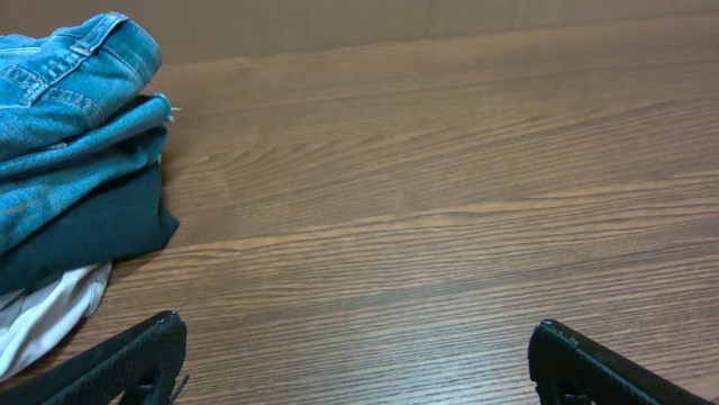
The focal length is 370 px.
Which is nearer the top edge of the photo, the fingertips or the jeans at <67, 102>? The jeans at <67, 102>.
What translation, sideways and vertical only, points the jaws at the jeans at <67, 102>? 19.3 centimetres to the left; 2.7 centimetres up.
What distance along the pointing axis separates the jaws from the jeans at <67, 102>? 17.3 centimetres.
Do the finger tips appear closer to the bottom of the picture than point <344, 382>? No.
